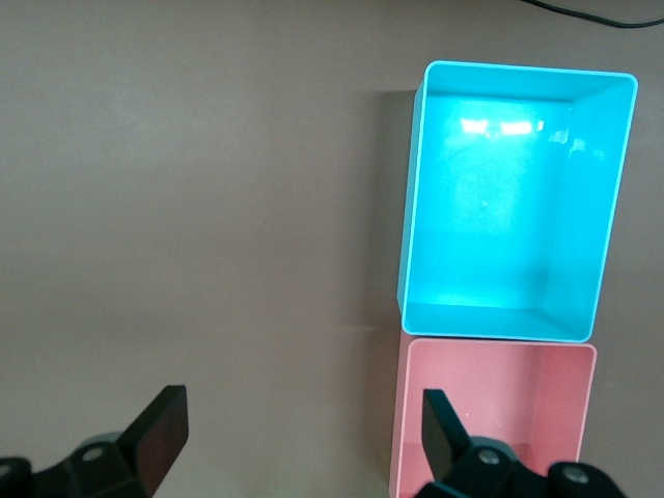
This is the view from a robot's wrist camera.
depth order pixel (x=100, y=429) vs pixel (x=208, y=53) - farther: pixel (x=100, y=429)
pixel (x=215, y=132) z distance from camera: 54.8 centimeters
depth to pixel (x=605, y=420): 63.1 centimeters
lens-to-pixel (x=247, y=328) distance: 59.9 centimeters
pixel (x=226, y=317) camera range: 59.6 centimeters
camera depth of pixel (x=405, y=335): 57.1 centimeters
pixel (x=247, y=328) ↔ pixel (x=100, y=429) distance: 29.4 centimeters
